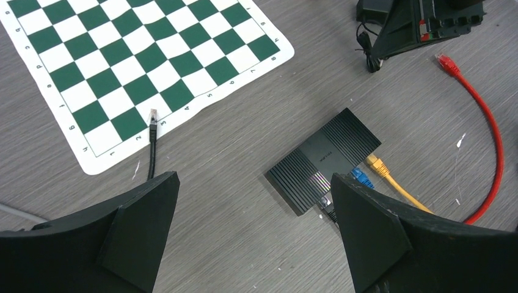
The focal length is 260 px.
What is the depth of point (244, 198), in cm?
33.1
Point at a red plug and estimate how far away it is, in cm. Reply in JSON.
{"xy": [450, 67], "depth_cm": 39.6}
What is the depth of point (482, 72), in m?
0.410
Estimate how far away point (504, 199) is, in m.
0.350
